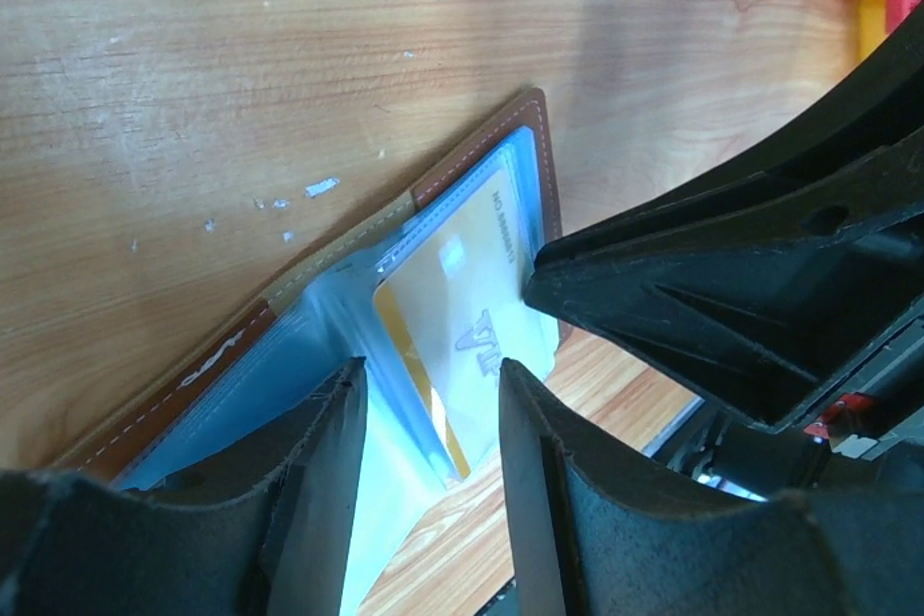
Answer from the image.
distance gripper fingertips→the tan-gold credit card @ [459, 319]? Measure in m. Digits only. 0.021
